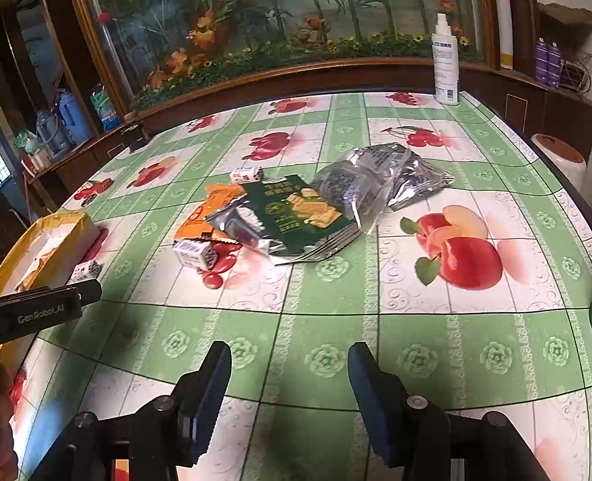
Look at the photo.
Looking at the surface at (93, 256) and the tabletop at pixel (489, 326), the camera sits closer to the tabletop at pixel (489, 326).
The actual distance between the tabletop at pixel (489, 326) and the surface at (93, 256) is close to 15 in.
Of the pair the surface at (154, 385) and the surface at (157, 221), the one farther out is the surface at (157, 221).
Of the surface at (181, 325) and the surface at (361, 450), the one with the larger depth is the surface at (181, 325).
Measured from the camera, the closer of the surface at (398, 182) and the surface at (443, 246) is the surface at (443, 246).
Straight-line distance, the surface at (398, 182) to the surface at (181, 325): 8 in.
